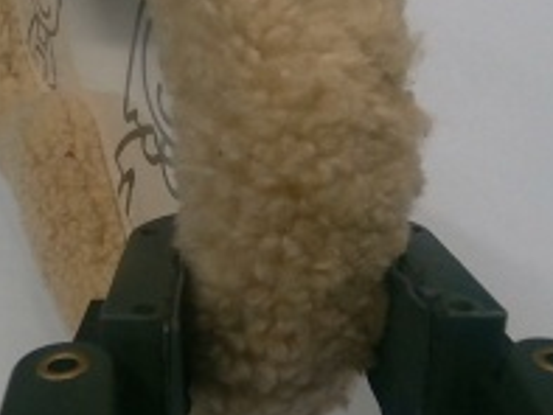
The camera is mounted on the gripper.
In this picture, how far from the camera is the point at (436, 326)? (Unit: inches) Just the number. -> 2.9
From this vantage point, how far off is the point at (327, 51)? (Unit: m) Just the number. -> 0.080
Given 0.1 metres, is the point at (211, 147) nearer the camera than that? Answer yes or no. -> Yes.
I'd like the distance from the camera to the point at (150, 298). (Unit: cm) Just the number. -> 7.6
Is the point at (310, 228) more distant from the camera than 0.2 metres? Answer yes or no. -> No.
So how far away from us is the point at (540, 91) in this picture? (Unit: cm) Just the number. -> 24.4
